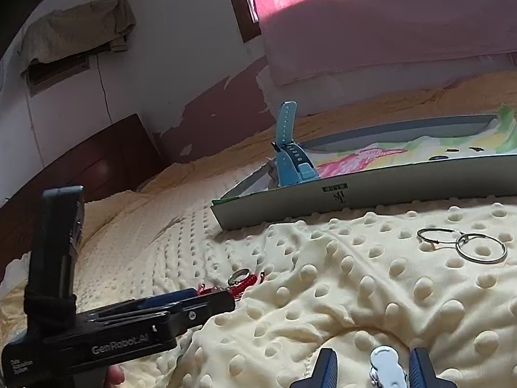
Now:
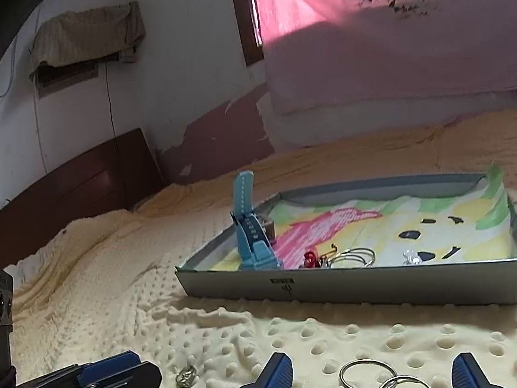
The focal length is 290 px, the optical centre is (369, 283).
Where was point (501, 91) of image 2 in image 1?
[497, 54]
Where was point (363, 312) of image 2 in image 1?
[416, 206]
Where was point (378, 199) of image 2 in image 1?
[399, 141]
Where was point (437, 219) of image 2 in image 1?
[459, 149]
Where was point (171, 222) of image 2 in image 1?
[184, 188]
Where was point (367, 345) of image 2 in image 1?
[431, 221]
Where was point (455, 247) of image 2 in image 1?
hidden
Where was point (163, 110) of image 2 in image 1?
[159, 93]
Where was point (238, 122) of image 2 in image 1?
[238, 97]
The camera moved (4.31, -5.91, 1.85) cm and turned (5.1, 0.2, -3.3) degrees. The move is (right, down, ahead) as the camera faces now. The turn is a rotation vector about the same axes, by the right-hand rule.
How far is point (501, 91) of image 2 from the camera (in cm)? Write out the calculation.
Match in image 1: (497, 54)
Lens distortion: too large to triangulate
Depth: about 78.6 cm
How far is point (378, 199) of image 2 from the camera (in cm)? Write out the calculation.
Match in image 1: (399, 141)
Lens distortion: too large to triangulate
Depth: about 41.2 cm
